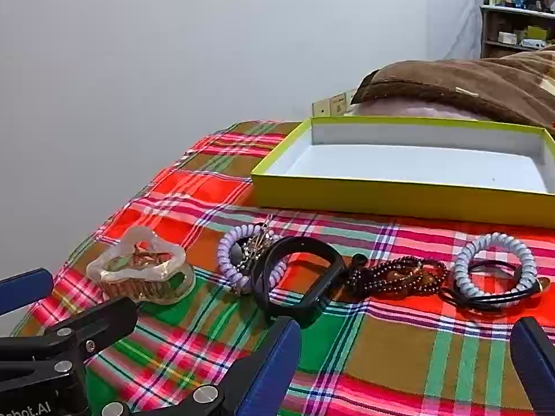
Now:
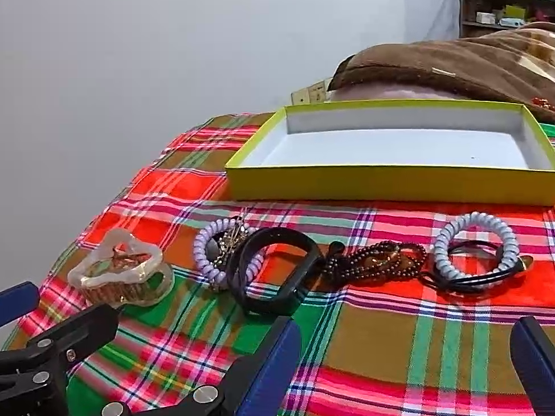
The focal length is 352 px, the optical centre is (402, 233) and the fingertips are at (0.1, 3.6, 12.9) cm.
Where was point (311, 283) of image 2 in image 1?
[333, 293]
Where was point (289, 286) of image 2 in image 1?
[312, 295]
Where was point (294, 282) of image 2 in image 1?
[317, 292]
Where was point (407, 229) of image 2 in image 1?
[429, 246]
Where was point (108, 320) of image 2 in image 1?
[127, 315]
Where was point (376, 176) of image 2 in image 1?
[400, 192]
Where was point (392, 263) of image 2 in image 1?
[414, 278]
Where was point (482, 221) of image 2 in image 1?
[502, 242]
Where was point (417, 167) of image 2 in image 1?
[441, 186]
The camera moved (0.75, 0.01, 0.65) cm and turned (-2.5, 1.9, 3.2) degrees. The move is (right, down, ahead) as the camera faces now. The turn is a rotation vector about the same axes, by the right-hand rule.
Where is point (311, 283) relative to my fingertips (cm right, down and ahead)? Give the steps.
Match in image 1: (333, 293)
Lens distortion: too large to triangulate
Depth by eye: about 20.5 cm
Right of the camera: about -5.5 cm
Down from the camera: about 3.0 cm
From the fingertips = (right, down, depth) - fingertips = (-5.5, 3.0, 20.5) - (0.1, 3.6, 12.9) = (-5.6, -0.6, 7.6) cm
Between the fingers? no
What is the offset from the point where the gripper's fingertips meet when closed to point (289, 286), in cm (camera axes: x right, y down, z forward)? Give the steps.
Match in image 1: (312, 295)
Lens distortion: too large to triangulate
Depth by eye: about 18.9 cm
Right of the camera: about -6.4 cm
Down from the camera: about 3.0 cm
From the fingertips = (right, down, depth) - fingertips = (-6.4, 3.0, 18.9) - (0.1, 3.6, 12.9) = (-6.5, -0.6, 6.0) cm
Between the fingers? no
